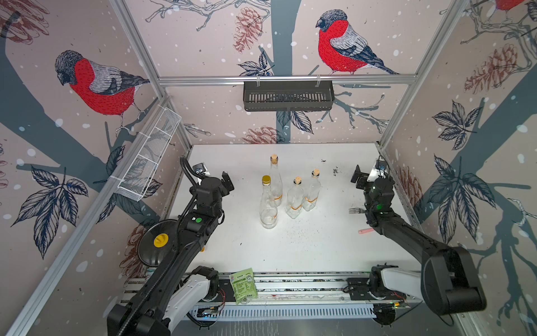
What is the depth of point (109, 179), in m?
0.645
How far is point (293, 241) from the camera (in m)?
0.864
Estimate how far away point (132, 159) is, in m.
0.721
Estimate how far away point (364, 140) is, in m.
1.260
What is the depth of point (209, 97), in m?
1.047
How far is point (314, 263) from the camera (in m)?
0.823
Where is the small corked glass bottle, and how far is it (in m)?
(294, 207), 0.850 m
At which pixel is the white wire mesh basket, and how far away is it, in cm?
(132, 186), 72.8 cm
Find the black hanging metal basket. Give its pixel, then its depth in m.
(258, 96), 0.952 m
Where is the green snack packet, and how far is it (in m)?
(243, 284), 0.748 m
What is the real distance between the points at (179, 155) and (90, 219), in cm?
67.5
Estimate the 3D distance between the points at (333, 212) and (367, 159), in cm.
42.2
